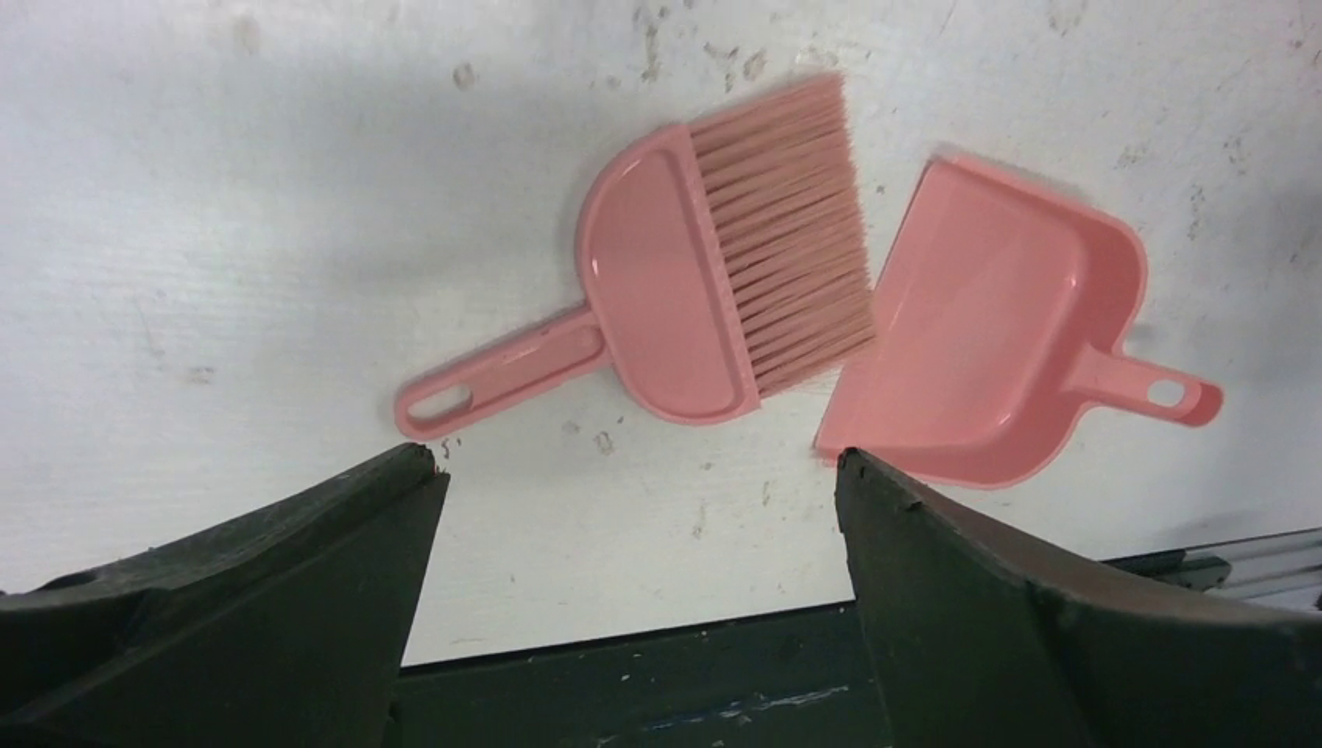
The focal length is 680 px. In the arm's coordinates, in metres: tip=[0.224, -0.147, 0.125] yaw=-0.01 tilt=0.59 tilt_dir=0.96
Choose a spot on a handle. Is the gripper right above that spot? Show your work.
Handle: pixel (547, 354)
Going straight down, the gripper lands at: (537, 312)
Gap right in the picture ≈ 0.002 m
Gap up in the picture ≈ -0.017 m
Picture right, in the arm's axes = (cos(yaw), sin(yaw)) = (cos(-0.01), sin(-0.01)) = (1.000, -0.010)
Picture up, in the arm's axes = (-sin(yaw), cos(yaw)) = (0.010, 1.000)
Move = gap right · picture right + gap up · picture up = 0.002 · (1.000, -0.010) + (-0.017) · (0.010, 1.000) = (0.002, -0.017) m
Goal = tip + move = (0.224, -0.147) + (0.002, -0.017) = (0.226, -0.164) m
Length of the move = √(0.002² + (-0.017)²) = 0.017 m
Lined up (within 0.02 m)? 0.017 < 0.02, so yes
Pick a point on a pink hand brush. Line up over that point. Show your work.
Pink hand brush: pixel (722, 257)
Going straight down, the gripper lands at: (537, 312)
Gap right in the picture ≈ 0.072 m
Gap up in the picture ≈ 0.015 m
Picture right, in the arm's axes = (cos(yaw), sin(yaw)) = (cos(-0.01), sin(-0.01)) = (1.000, -0.010)
Picture up, in the arm's axes = (-sin(yaw), cos(yaw)) = (0.010, 1.000)
Move = gap right · picture right + gap up · picture up = 0.072 · (1.000, -0.010) + 0.015 · (0.010, 1.000) = (0.072, 0.014) m
Goal = tip + move = (0.224, -0.147) + (0.072, 0.014) = (0.296, -0.133) m
Length of the move = √(0.072² + 0.014²) = 0.073 m
Already lined up (within 0.02 m)? 0.073 ≥ 0.02, so no
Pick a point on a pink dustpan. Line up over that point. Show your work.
Pink dustpan: pixel (1007, 296)
Going straight down, the gripper lands at: (537, 312)
Gap right in the picture ≈ 0.228 m
Gap up in the picture ≈ -0.017 m (as if seen from straight overhead; perspective puts the point's pixel above the landing spot)
Picture right, in the arm's axes = (cos(yaw), sin(yaw)) = (cos(-0.01), sin(-0.01)) = (1.000, -0.010)
Picture up, in the arm's axes = (-sin(yaw), cos(yaw)) = (0.010, 1.000)
Move = gap right · picture right + gap up · picture up = 0.228 · (1.000, -0.010) + (-0.017) · (0.010, 1.000) = (0.228, -0.019) m
Goal = tip + move = (0.224, -0.147) + (0.228, -0.019) = (0.452, -0.166) m
Length of the move = √(0.228² + (-0.019)²) = 0.229 m
Already lined up (within 0.02 m)? 0.229 ≥ 0.02, so no
